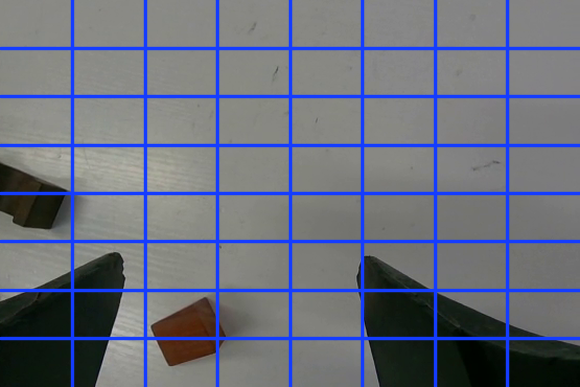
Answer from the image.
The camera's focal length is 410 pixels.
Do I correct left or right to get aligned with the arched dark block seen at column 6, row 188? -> left
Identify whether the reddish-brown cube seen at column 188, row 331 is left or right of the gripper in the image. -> left
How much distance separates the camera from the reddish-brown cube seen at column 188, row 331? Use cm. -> ~23.7 cm
